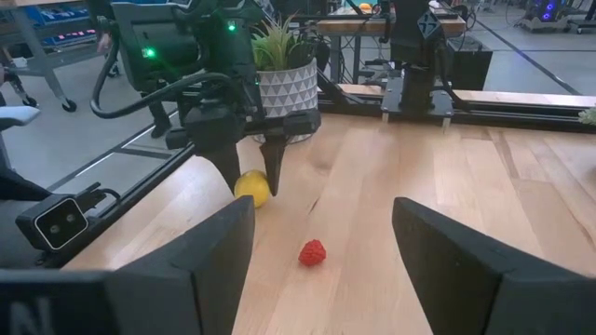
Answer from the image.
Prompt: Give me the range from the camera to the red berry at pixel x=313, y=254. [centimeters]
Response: 29.5 cm, roughly.

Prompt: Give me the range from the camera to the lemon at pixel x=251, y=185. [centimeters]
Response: 36.4 cm, roughly.

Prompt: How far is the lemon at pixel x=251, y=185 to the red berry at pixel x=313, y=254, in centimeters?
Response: Close to 11.7 cm.

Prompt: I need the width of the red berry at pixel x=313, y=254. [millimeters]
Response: It measures about 27 mm.

